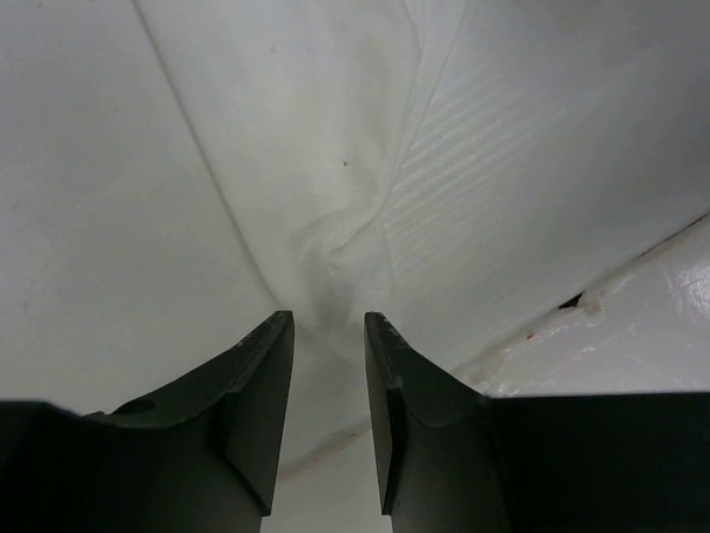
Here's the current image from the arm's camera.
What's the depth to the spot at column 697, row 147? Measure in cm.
Approx. 19.2 centimetres
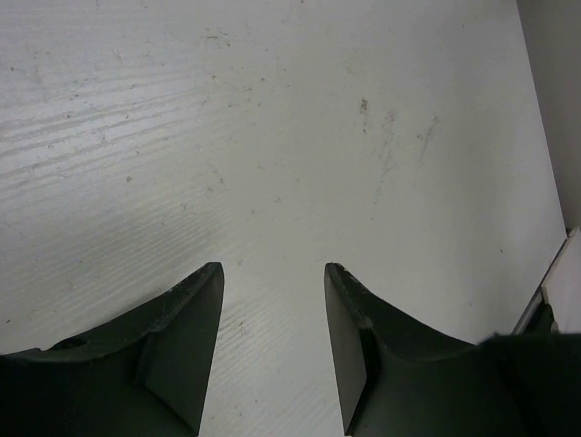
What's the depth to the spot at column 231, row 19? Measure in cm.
Approx. 20.1 centimetres
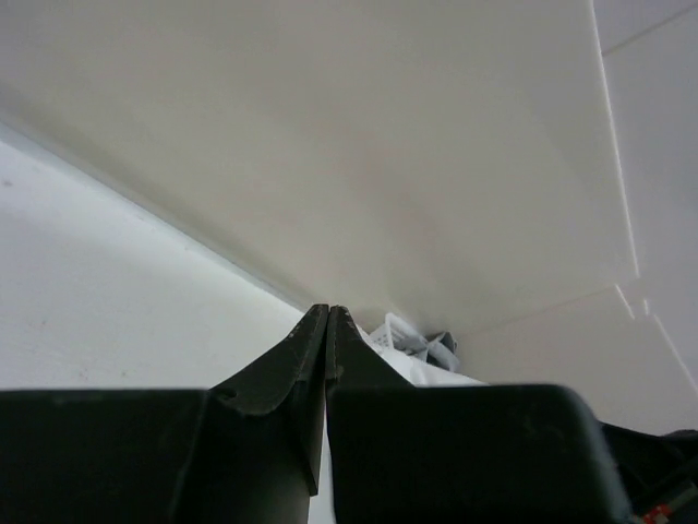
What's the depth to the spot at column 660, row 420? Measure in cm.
Approx. 71.3 centimetres
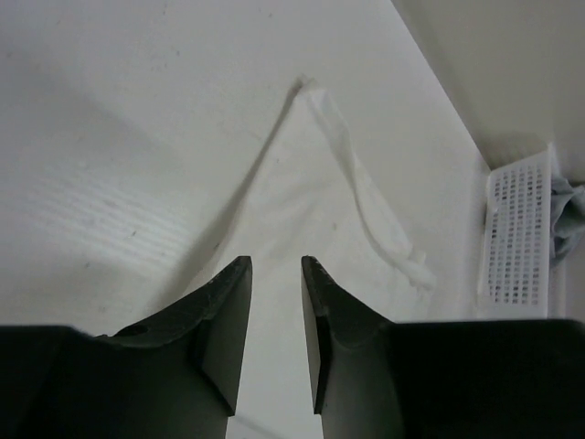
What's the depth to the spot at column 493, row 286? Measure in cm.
Approx. 61.1 centimetres
